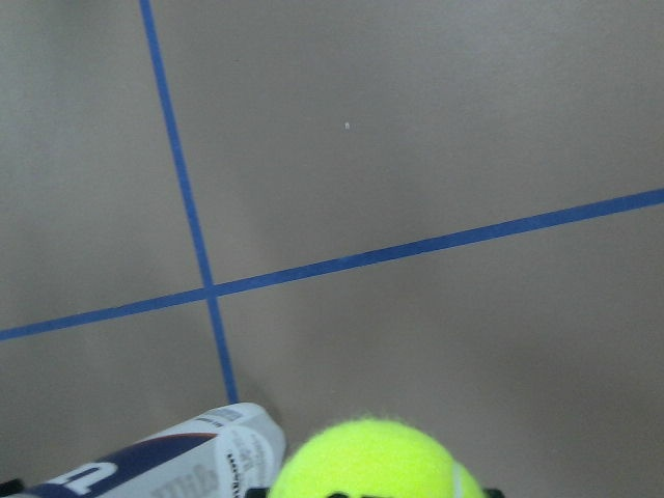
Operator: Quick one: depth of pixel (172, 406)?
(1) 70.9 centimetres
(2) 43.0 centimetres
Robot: (2)
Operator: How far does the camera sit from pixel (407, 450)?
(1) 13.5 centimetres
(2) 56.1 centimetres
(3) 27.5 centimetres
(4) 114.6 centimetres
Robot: (1)
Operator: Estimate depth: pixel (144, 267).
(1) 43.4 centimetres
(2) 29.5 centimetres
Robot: (1)
